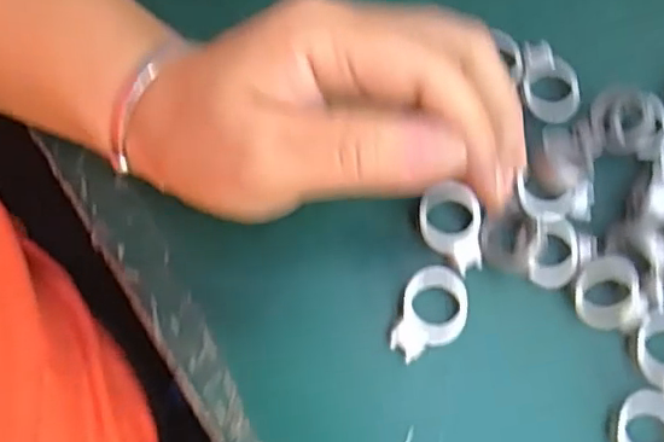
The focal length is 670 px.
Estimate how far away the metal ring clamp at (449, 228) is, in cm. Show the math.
Edges: (460, 184), (461, 274)
Real span ≈ 3.7 cm
Span in pixels = √((461 − 460)² + (274 − 184)²) = 90 px
Distance from the camera = focal length × real span ÷ span in pixels = 670 × 3.7 ÷ 90 = 27.5 cm
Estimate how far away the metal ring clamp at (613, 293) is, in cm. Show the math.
Edges: (608, 253), (608, 331)
Real span ≈ 3.1 cm
Span in pixels = 331 − 253 = 78 px
Distance from the camera = focal length × real span ÷ span in pixels = 670 × 3.1 ÷ 78 = 26.6 cm
